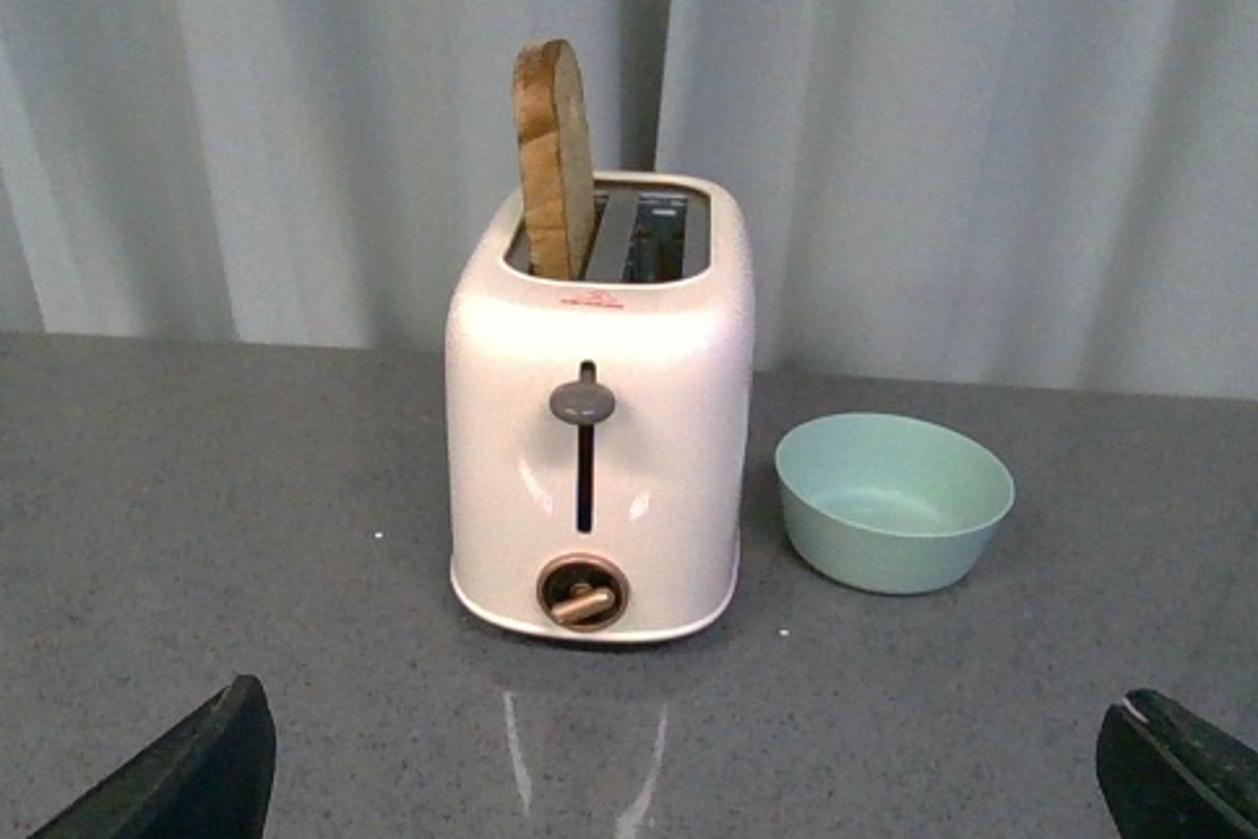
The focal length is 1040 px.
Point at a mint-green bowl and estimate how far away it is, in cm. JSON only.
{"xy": [894, 501], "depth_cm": 58.0}
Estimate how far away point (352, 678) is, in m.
0.459
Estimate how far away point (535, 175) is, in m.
0.436
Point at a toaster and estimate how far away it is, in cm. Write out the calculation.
Position in the image: (600, 384)
Endpoints: (446, 407), (748, 407)
Apparent size = 748 - 446 = 302 px
Real size ≈ 12.2 cm
Distance from the camera = focal length * real size / apparent size = 1040 * 12.2 / 302 = 42.0 cm
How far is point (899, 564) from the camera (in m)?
0.497
